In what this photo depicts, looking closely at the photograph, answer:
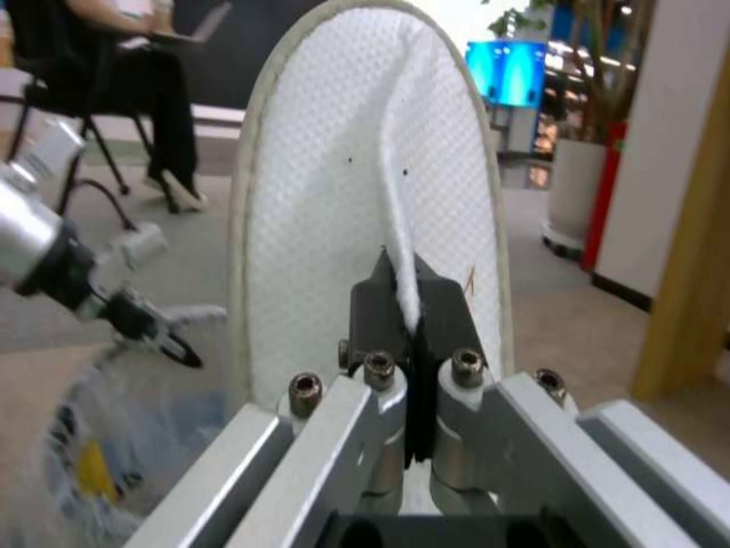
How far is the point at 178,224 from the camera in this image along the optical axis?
1793 millimetres

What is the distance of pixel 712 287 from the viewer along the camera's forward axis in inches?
40.44

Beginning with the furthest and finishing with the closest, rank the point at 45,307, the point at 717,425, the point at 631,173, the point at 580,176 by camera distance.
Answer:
the point at 580,176 → the point at 631,173 → the point at 45,307 → the point at 717,425

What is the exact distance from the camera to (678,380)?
99.9 cm

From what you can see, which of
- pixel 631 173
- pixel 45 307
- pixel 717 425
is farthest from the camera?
pixel 631 173

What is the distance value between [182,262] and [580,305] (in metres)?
1.547

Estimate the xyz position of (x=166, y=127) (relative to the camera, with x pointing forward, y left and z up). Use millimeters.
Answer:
(1899, 1050, 569)

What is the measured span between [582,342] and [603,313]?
0.281 m

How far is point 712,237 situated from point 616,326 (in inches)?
13.92

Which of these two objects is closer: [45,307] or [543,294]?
[45,307]

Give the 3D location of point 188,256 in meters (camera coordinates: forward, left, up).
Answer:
(1.478, 0.725, 0.045)

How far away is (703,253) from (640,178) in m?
0.657

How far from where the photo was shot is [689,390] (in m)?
0.958

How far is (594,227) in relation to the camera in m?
1.763

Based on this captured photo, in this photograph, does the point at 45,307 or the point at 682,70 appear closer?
the point at 45,307

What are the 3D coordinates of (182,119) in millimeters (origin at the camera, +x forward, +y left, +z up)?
(1938, 989, 611)

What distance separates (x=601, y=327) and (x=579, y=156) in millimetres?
982

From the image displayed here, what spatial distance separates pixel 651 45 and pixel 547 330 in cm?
100.3

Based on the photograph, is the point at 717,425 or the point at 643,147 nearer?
the point at 717,425

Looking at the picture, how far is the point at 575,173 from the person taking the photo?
6.401 feet

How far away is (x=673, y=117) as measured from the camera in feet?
4.574

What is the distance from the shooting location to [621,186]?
1572mm

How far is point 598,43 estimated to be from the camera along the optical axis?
185.3 centimetres
